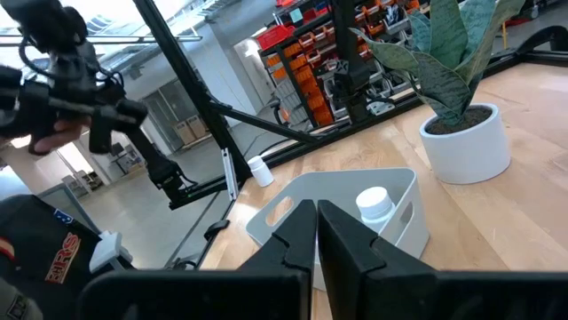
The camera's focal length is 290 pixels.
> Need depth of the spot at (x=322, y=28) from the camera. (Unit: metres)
2.86
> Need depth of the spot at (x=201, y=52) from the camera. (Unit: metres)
5.03
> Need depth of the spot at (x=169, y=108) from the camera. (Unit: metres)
4.86
